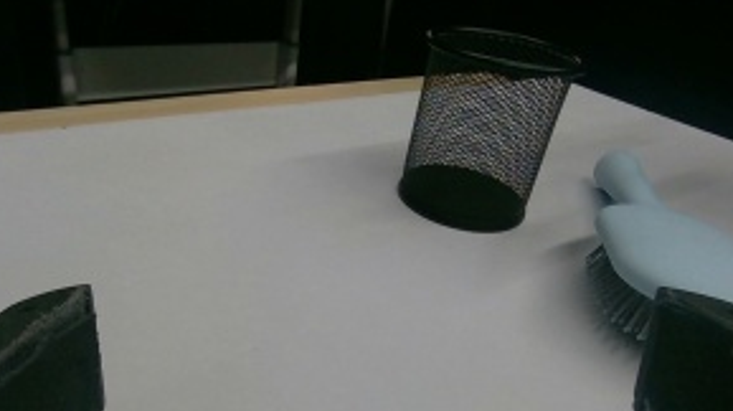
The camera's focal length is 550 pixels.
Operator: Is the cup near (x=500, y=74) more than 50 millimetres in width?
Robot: yes
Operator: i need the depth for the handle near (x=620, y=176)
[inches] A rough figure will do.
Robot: About 14 inches from the camera.
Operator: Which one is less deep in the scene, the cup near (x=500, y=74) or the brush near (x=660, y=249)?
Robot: The brush is nearer the lens.
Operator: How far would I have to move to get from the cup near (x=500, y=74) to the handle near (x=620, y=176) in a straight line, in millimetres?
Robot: approx 141 millimetres
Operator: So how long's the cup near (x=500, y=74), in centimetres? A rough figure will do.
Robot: Approximately 13 centimetres.
